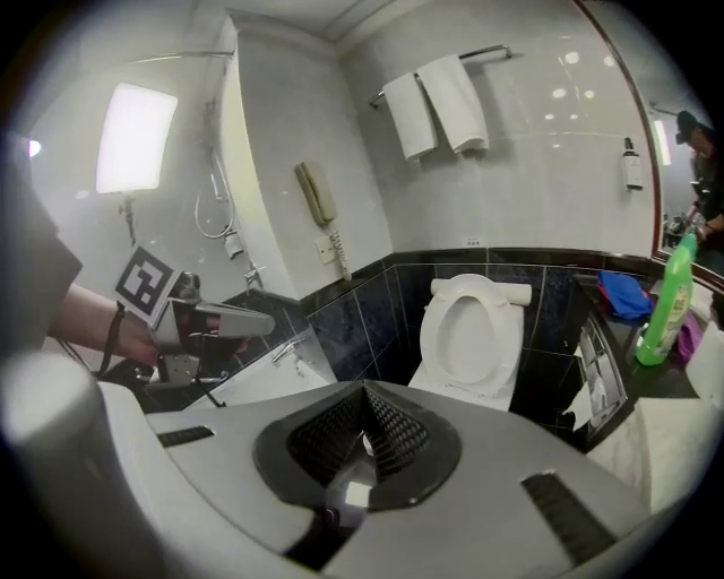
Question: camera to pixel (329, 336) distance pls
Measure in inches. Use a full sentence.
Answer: The estimated depth of pixel (329, 336) from the camera is 25.2 inches.

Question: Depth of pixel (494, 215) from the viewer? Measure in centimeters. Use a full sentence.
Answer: The distance from the camera to pixel (494, 215) is 51.0 centimeters.

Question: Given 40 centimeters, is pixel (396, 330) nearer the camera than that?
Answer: no

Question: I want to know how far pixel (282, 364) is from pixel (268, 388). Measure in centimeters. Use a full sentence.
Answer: The distance from pixel (282, 364) to pixel (268, 388) is 19.1 centimeters.

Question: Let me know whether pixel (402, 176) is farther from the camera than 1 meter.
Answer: no

